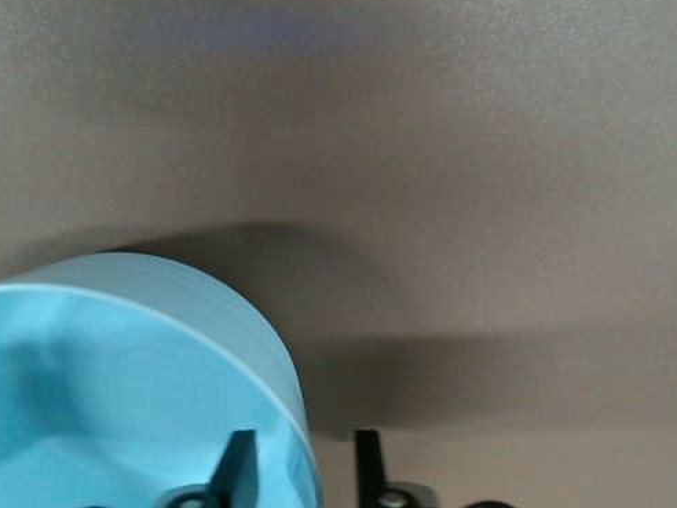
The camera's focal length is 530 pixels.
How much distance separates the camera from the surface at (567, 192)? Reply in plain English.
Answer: That's 14.3 cm.
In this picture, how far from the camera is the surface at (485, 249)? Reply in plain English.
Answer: Somewhere near 15.1 cm.
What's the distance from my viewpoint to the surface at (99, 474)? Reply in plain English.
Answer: 18.8 cm from the camera.
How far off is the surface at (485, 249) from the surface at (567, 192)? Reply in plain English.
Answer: Around 2.7 cm, point to point.
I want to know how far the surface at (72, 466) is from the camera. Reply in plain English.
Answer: Somewhere near 18.5 cm.
